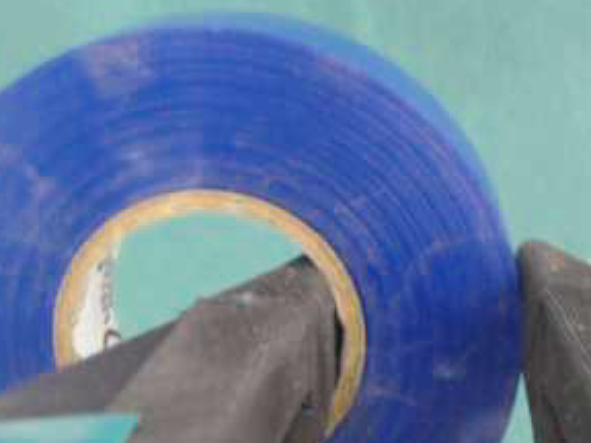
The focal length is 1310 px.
Question: please estimate depth for the blue tape roll located at <210, 265>
Answer in a sentence.
Answer: I'd estimate 27.0 centimetres.

Question: distance from camera to the spot at pixel <76, 68>? Tell me briefly.
Answer: Maybe 13.2 centimetres.

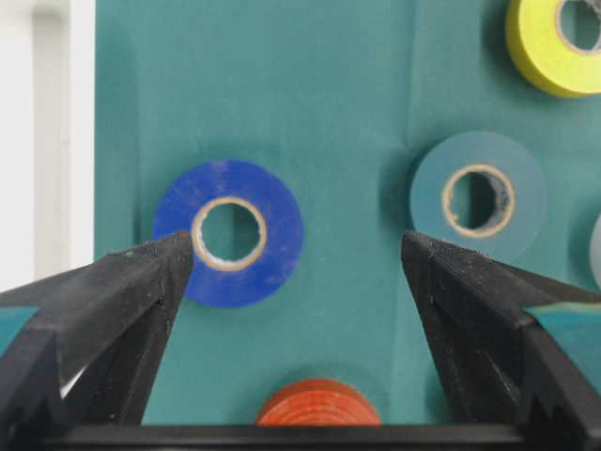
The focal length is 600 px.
Question: please estimate depth for the blue roll located at <228, 234>
Answer in a sentence.
Answer: I'd estimate 31.6 centimetres.

Question: distance from camera to the spot at pixel <371, 280>? Tell me briefly.
Answer: Maybe 32.2 centimetres.

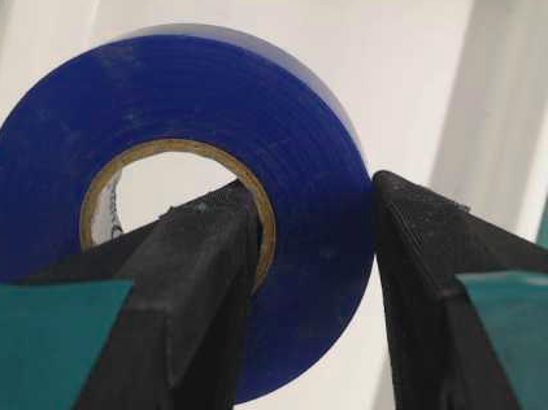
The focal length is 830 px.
Question: please estimate depth for the spot at pixel <536, 97>
Answer in a sentence.
Answer: I'd estimate 31.7 centimetres.

Question: distance from camera to the blue tape roll located at <307, 201>? Tell me briefly.
Answer: Maybe 15.0 centimetres.

